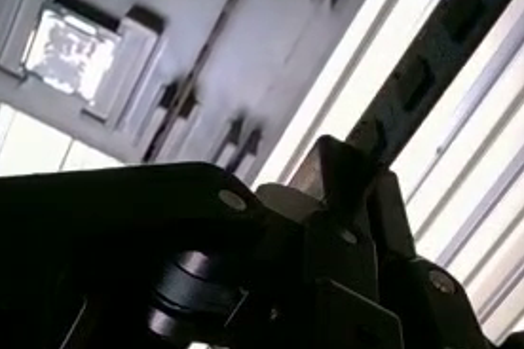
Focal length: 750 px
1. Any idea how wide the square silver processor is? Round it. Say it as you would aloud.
Four centimetres
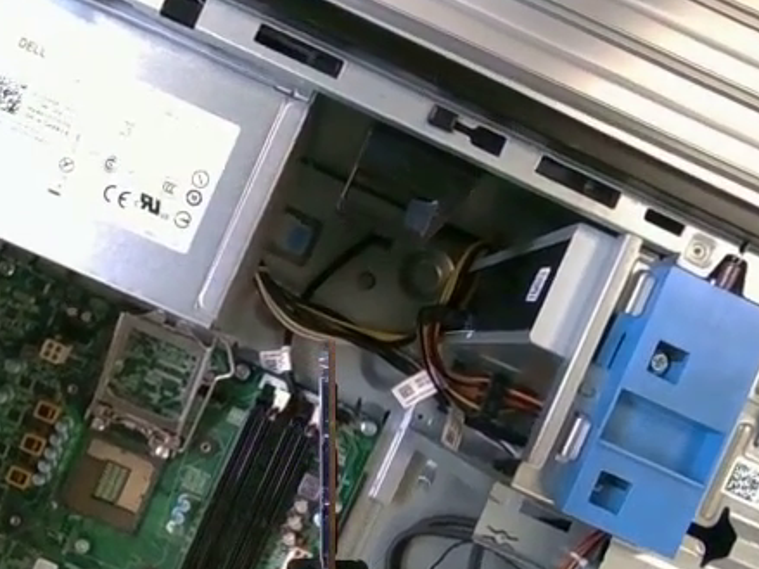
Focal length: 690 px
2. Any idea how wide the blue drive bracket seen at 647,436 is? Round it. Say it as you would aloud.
Four centimetres
